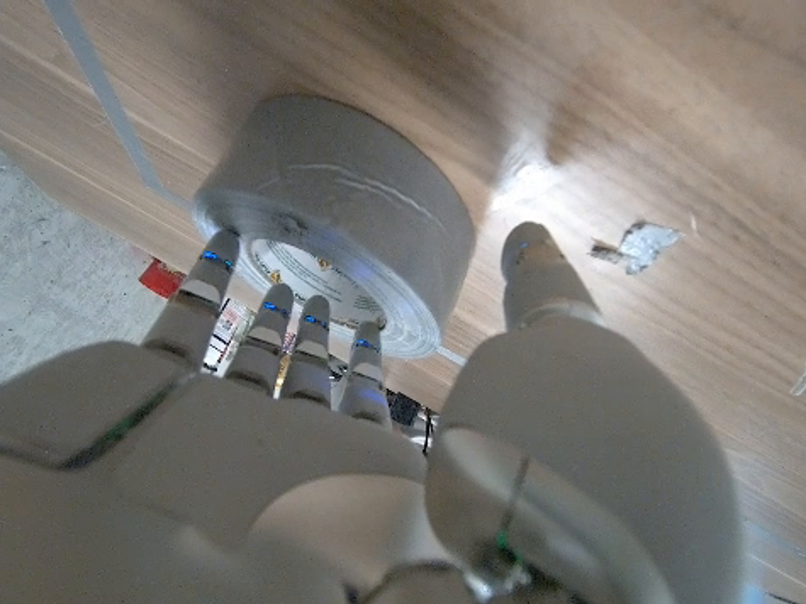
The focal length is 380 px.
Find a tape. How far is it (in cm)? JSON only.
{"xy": [345, 202], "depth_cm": 14.0}
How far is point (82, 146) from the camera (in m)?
0.310
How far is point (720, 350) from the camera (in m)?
0.177
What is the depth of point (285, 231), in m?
0.152
